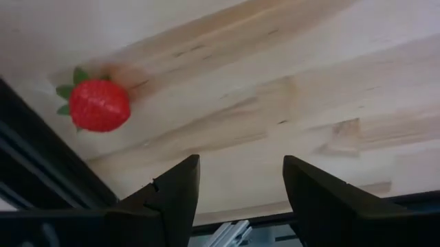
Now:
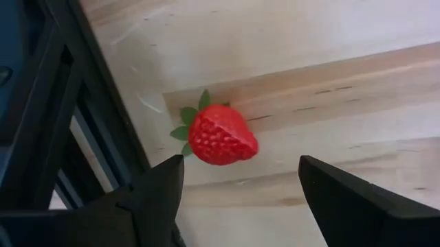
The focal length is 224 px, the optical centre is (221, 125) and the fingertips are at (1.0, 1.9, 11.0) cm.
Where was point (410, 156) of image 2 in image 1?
[266, 97]
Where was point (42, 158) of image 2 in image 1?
out of view
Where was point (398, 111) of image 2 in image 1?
[245, 61]
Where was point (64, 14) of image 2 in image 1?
out of view
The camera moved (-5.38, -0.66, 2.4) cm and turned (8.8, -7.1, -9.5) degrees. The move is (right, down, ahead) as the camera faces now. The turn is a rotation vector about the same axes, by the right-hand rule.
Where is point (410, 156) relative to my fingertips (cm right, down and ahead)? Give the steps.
Match in image 1: (266, 97)
Lens distortion: small
Without the rotation = (266, 97) rotated by (-8.8, 7.1, 9.5) degrees = (297, 141)
Shift in x = 297 - 410 = -113 px
Pixels from centre = 297 - 221 = 76 px
Depth = (focal length * move right - pixels from centre * move ahead) / shift = (224 * (-5.38) - 76 * 2.4) / (-113) = (-1205.12 - 182.4) / (-113) = -1387.52 / (-113) = 12.3 cm
Right of the camera: about 10.5 cm
Down from the camera: about 1.8 cm
Offset = (right, down, depth) - fingertips = (10.5, 1.8, 12.3) - (1.0, 1.9, 11.0) = (9.5, -0.1, 1.3) cm
Between the fingers? no
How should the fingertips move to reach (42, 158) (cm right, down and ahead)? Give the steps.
Match in image 1: out of view, so can't triangulate
Depth by eye: about 9.3 cm
Right of the camera: about -7.6 cm
Down from the camera: about 1.4 cm
Offset = (right, down, depth) - fingertips = (-7.6, 1.4, 9.3) - (1.0, 1.9, 11.0) = (-8.6, -0.5, -1.7) cm
Between the fingers? no
